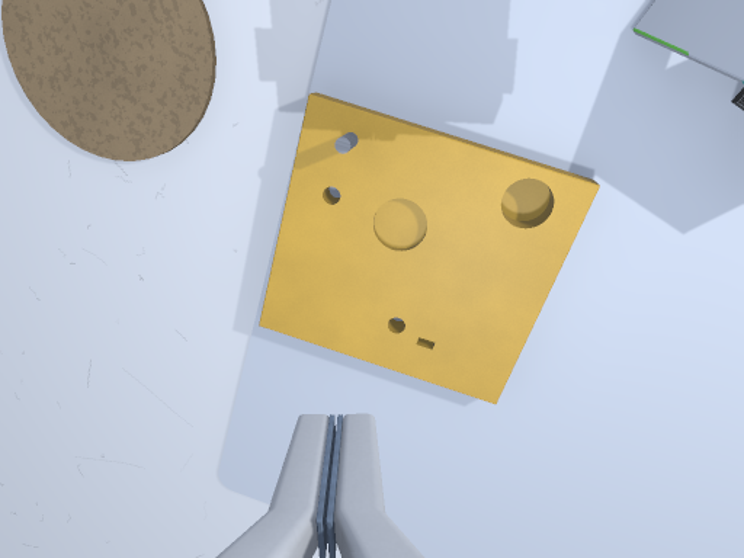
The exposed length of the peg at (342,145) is 1.7 cm.
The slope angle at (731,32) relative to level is 46°.
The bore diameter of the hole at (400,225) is 2.5 cm.
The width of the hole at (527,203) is 2.2 cm.
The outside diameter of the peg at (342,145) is 0.7 cm.
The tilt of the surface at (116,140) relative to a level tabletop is 0°.
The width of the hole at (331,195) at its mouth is 0.8 cm.
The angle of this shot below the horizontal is 66°.
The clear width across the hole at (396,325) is 0.9 cm.
